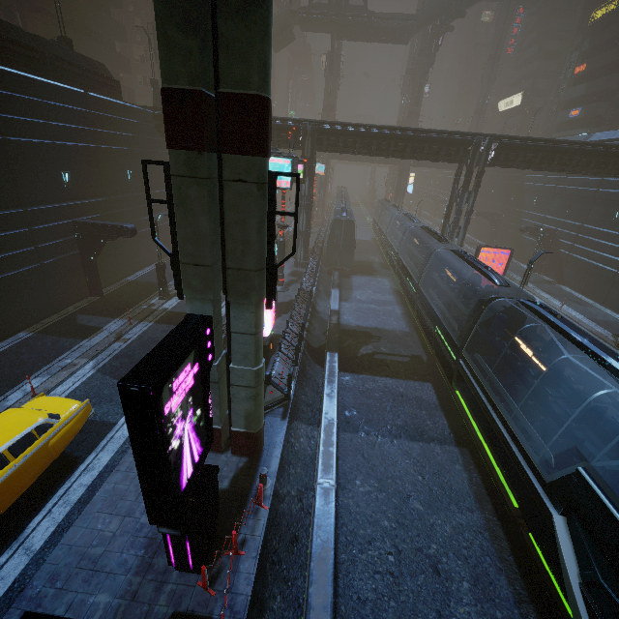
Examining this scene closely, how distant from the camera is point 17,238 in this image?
15.4 meters

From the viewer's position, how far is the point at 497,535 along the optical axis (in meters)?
9.83

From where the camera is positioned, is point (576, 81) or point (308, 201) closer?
point (308, 201)

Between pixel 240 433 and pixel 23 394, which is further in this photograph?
pixel 23 394

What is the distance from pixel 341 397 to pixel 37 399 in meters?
11.6

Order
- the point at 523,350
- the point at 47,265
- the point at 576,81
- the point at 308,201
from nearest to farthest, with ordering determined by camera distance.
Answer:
the point at 523,350 → the point at 47,265 → the point at 308,201 → the point at 576,81

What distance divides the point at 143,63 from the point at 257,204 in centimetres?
5161

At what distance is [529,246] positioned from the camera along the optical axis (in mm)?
37750

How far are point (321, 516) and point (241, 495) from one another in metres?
2.47

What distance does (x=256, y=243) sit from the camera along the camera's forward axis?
7.32 meters

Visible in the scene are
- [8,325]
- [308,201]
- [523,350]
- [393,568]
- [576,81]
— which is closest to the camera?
[393,568]

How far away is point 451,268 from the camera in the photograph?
20.1 metres

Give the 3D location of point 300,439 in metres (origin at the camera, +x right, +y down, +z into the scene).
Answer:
(-0.36, 5.12, 12.19)

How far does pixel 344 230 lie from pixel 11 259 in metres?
23.3

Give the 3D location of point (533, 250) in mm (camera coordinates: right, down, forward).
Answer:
(26790, -7117, 37031)

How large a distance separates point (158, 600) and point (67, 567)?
2.42 metres

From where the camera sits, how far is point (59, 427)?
9031 millimetres

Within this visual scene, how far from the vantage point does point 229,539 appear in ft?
26.7

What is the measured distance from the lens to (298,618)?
24.9 ft

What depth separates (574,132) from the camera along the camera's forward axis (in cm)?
4528

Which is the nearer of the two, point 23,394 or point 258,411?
point 258,411

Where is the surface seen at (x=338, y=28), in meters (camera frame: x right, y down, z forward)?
(4.49, -44.26, 48.75)

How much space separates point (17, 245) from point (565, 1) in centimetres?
8943
